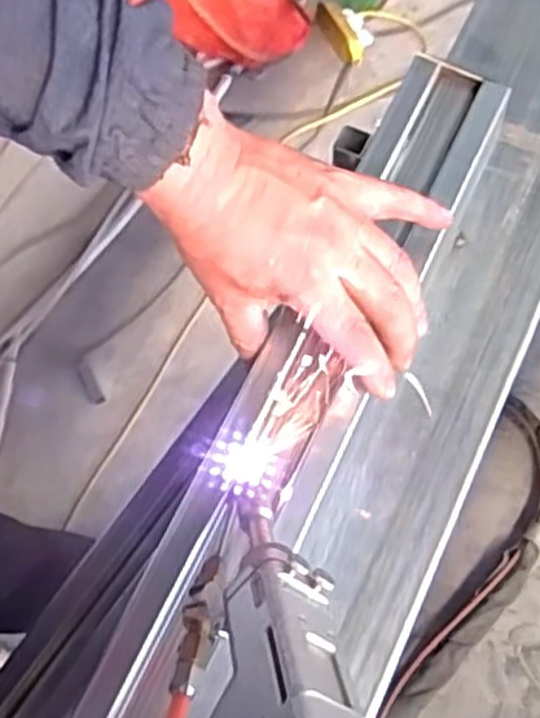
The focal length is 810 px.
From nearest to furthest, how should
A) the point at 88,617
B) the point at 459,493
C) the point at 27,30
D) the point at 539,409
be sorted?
the point at 27,30 < the point at 459,493 < the point at 88,617 < the point at 539,409

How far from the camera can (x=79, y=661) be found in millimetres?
564

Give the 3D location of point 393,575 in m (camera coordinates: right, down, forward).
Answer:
(0.078, 0.138, 0.496)

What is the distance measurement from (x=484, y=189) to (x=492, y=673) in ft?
2.891

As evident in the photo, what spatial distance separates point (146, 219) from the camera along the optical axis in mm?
1692

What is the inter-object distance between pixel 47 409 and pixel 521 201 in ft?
3.659

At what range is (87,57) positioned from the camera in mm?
392

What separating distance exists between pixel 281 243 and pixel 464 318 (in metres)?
0.200

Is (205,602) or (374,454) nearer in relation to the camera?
(205,602)

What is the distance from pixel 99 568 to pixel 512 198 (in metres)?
0.413

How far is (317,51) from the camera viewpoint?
1.846m

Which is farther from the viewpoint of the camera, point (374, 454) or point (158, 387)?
point (158, 387)

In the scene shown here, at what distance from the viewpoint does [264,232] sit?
1.430ft

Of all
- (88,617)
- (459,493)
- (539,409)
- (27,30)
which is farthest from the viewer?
(539,409)

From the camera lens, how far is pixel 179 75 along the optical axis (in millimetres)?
424

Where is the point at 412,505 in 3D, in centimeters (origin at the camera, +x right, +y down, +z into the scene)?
(9.4, 9.7, 51.8)

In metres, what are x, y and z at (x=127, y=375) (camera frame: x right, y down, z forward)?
(-0.260, 0.038, 1.546)

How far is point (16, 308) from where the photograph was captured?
1.615m

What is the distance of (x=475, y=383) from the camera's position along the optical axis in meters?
0.551

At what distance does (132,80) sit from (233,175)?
0.070 m

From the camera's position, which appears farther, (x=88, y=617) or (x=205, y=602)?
(x=88, y=617)

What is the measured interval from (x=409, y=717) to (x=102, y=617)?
78.9cm

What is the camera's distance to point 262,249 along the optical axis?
0.437m
